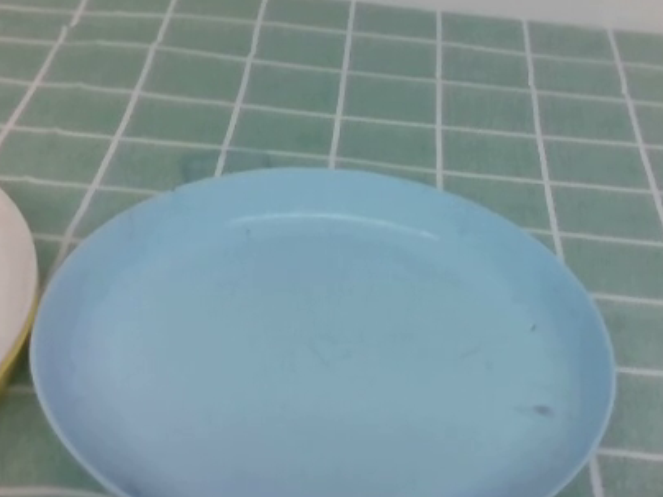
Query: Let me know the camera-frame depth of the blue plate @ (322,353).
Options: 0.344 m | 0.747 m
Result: 0.344 m
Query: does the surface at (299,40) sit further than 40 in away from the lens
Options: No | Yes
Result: No
